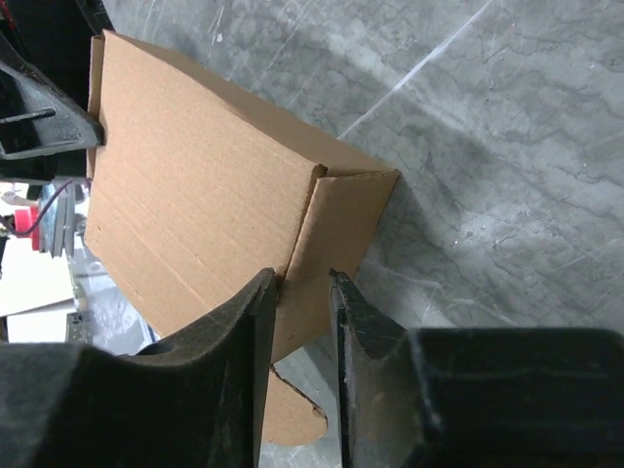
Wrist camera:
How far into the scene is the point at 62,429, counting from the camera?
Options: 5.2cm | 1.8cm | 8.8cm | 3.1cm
3.1cm

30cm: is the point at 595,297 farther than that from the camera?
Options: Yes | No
No

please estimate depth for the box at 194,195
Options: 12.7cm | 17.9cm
17.9cm

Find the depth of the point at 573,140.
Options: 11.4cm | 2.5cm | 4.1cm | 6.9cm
11.4cm

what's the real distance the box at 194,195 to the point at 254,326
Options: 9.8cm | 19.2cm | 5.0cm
9.8cm

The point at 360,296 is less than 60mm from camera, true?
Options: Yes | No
No

